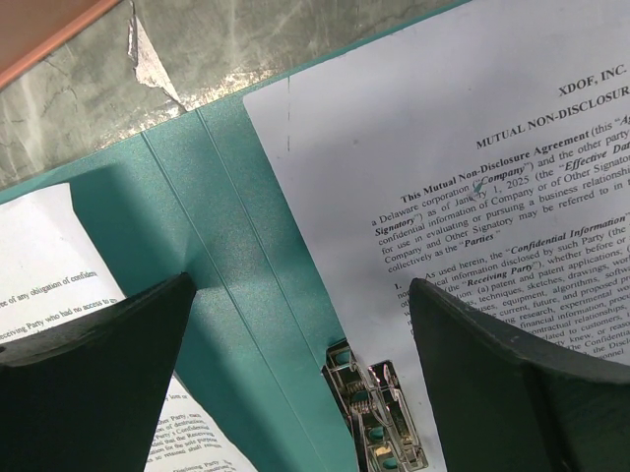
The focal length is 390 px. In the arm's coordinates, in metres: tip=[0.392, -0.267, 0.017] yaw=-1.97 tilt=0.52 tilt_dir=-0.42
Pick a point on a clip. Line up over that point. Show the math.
Clip: at (370, 400)
Going straight down, the gripper lands at: (298, 283)
Offset right in the image: about 0.031 m
Offset up in the image: about -0.056 m
Image right, in the arm's axes = (cos(yaw), sin(yaw)) = (cos(-1.97), sin(-1.97)) = (-0.389, -0.921)
Image up, in the arm's axes = (-sin(yaw), cos(yaw)) = (0.921, -0.389)
Move = offset right * image right + offset up * image up = 0.031 * (-0.389, -0.921) + (-0.056) * (0.921, -0.389) = (-0.064, -0.007) m
Goal = tip + move = (0.392, -0.267) + (-0.064, -0.007) = (0.328, -0.274) m
Distance to move = sqrt((-0.064)^2 + (-0.007)^2) = 0.064 m
Lined up before moving (within 0.02 m)? 0.064 >= 0.02, so no
